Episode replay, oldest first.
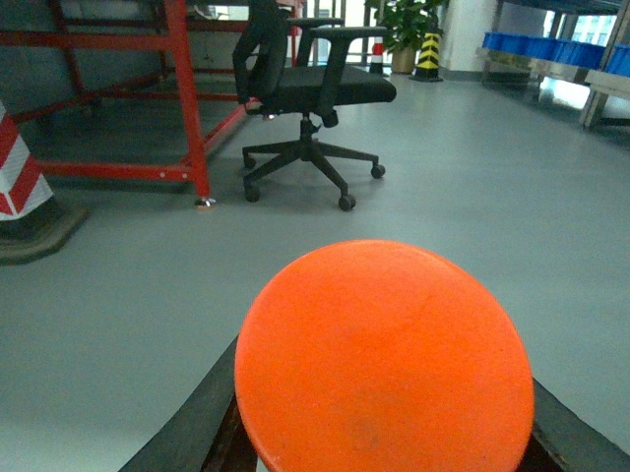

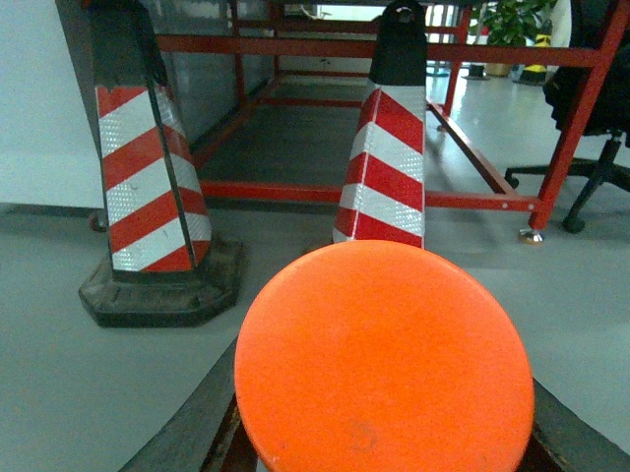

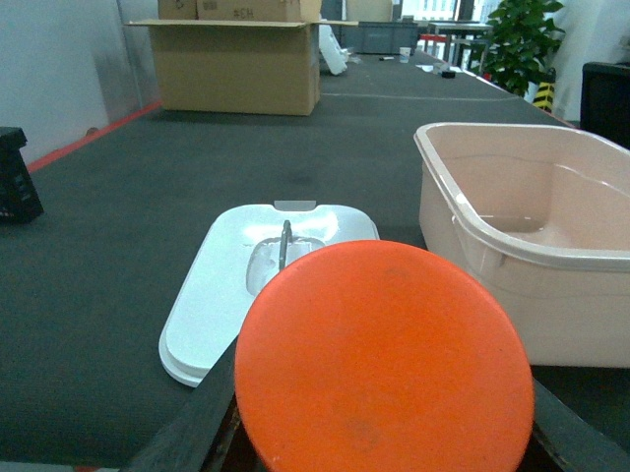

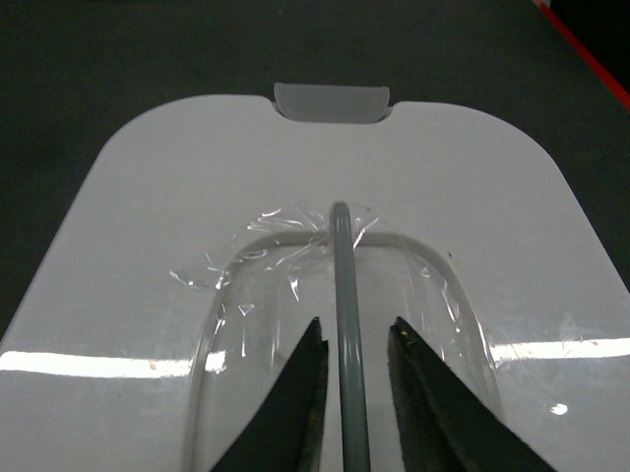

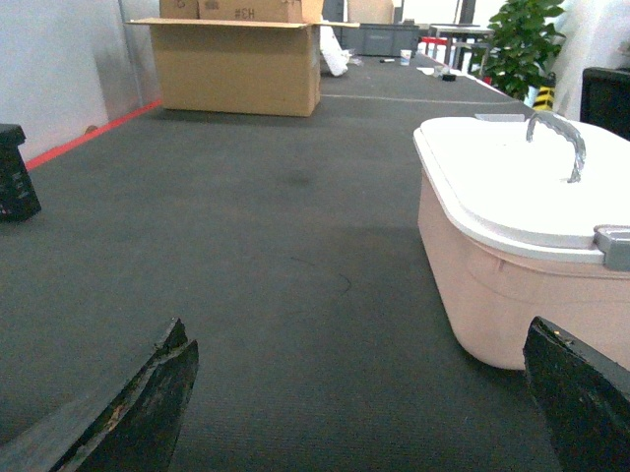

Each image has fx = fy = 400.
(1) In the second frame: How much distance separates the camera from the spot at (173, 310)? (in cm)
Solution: About 88.1 centimeters.
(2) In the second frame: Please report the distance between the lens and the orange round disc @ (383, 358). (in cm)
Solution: Estimated at 6.2 centimeters.
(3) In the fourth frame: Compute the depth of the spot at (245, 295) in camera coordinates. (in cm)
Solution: Approximately 14.3 centimeters.
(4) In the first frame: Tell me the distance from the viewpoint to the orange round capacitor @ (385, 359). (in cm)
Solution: Roughly 6.2 centimeters.
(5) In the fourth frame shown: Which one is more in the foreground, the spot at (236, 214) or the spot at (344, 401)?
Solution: I'd say the spot at (344, 401).
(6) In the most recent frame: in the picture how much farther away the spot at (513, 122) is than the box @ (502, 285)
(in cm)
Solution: Close to 21.7 centimeters.
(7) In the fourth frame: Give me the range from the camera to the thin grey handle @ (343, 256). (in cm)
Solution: It's 9.9 centimeters away.
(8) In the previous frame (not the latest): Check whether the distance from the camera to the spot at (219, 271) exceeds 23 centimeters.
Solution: Nope
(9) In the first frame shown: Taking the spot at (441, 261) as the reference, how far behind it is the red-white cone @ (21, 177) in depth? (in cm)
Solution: 111.2 centimeters.
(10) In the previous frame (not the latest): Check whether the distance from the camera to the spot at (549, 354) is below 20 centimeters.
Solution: Yep
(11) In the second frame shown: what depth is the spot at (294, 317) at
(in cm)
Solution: Roughly 6.4 centimeters from the viewpoint.
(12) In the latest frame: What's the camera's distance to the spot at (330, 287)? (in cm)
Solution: About 46.5 centimeters.
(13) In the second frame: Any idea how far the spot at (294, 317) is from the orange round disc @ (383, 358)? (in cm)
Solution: Somewhere around 1.5 centimeters.
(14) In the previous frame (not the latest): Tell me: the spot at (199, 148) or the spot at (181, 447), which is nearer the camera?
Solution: Closer: the spot at (181, 447)
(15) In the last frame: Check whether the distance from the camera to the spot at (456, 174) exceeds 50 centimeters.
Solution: Nope
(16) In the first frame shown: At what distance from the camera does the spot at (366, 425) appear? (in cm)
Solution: Around 5.9 centimeters.
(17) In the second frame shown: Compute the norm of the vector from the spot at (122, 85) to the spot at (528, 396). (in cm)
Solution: It comes to 86.1 centimeters.
